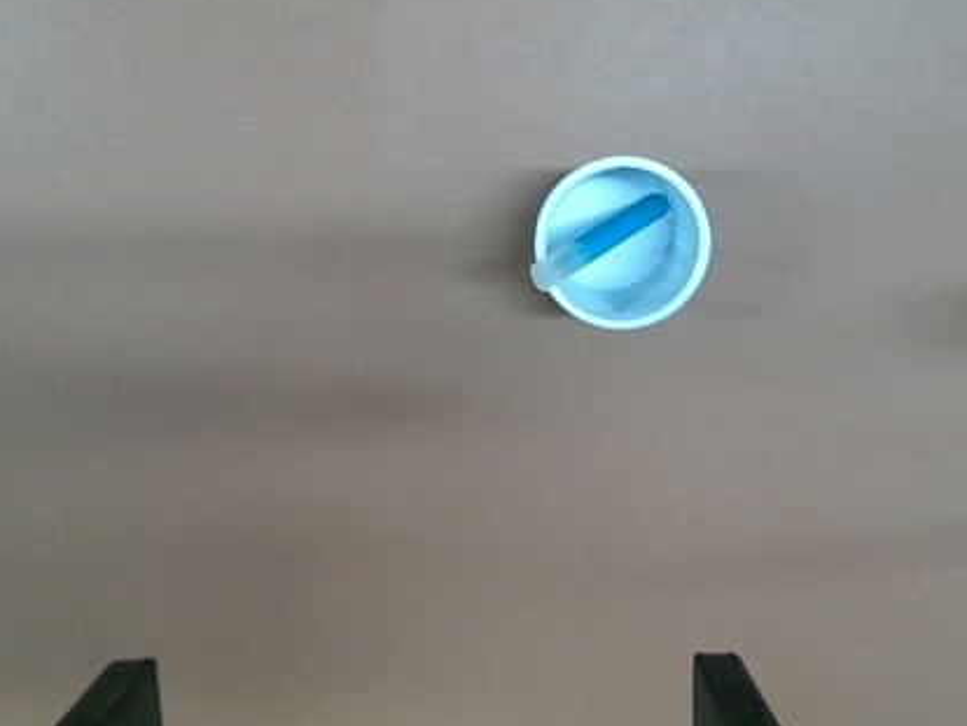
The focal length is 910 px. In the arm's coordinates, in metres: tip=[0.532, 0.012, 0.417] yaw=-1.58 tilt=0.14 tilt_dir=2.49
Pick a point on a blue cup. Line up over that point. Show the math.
Blue cup: at (662, 297)
Going straight down, the gripper lands at: (516, 288)
Gap right in the picture ~ 0.081 m
Gap up in the picture ~ 0.008 m
Picture right, in the arm's axes = (cos(yaw), sin(yaw)) = (cos(-1.58), sin(-1.58)) = (-0.009, -1.000)
Picture up, in the arm's axes = (-sin(yaw), cos(yaw)) = (1.000, -0.009)
Move = gap right * picture right + gap up * picture up = 0.081 * (-0.009, -1.000) + 0.008 * (1.000, -0.009) = (0.007, -0.081) m
Goal = tip + move = (0.532, 0.012) + (0.007, -0.081) = (0.539, -0.069) m
Length of the move = sqrt(0.007**2 + (-0.081)**2) = 0.081 m
Lined up before moving (within 0.02 m)? 0.081 >= 0.02, so no
